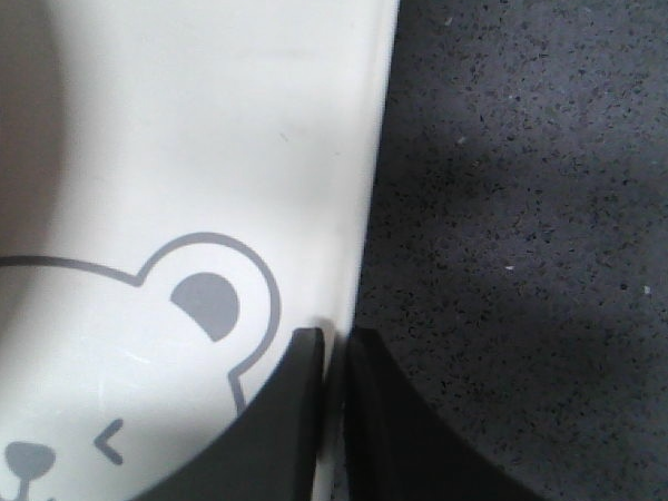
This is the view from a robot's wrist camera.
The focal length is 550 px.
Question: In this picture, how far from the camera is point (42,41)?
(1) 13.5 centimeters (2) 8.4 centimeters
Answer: 1

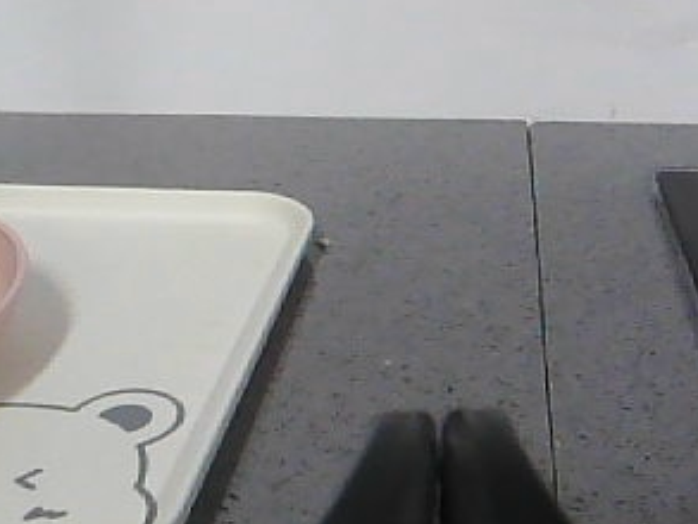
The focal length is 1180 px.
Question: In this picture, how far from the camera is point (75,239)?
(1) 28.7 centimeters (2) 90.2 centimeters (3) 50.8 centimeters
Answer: 3

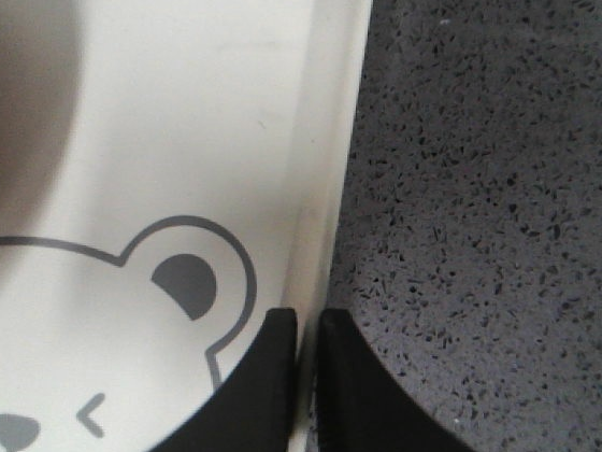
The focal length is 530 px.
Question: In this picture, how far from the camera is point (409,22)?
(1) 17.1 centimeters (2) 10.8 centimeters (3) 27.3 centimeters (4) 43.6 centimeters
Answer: 1

